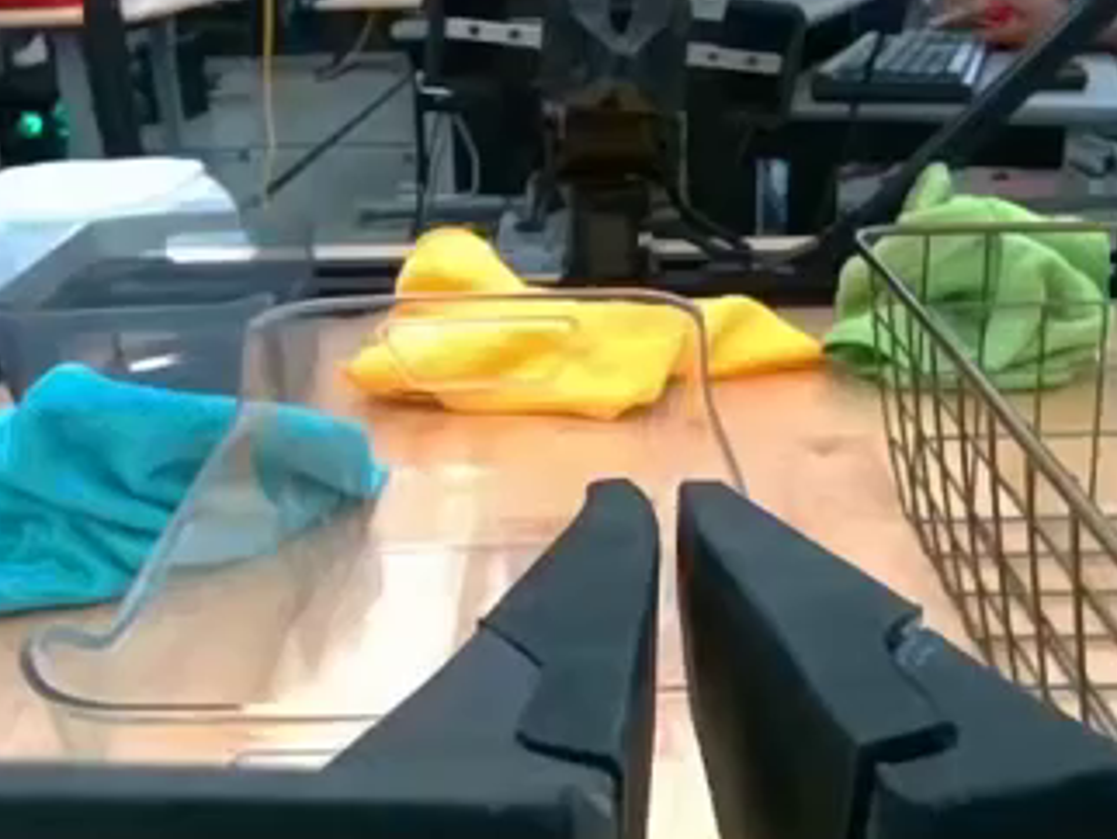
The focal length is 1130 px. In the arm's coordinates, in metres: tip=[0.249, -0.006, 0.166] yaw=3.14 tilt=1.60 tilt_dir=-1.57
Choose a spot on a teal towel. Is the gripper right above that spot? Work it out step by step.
Teal towel: pixel (26, 539)
Going straight down, the gripper lands: below the image
Offset right in the image ≈ -0.228 m
Offset up in the image ≈ 0.296 m
Image right, in the arm's axes = (cos(yaw), sin(yaw)) = (cos(3.14), sin(3.14)) = (-1.000, 0.002)
Image up, in the arm's axes = (-sin(yaw), cos(yaw)) = (-0.002, -1.000)
Move = offset right · image right + offset up · image up = -0.228 · (-1.000, 0.002) + 0.296 · (-0.002, -1.000) = (0.227, -0.296) m
Goal = tip + move = (0.249, -0.006) + (0.227, -0.296) = (0.476, -0.302) m
Length of the move = √(0.227² + (-0.296)²) = 0.373 m
Lined up (within 0.02 m)? 0.373 ≥ 0.02, so no
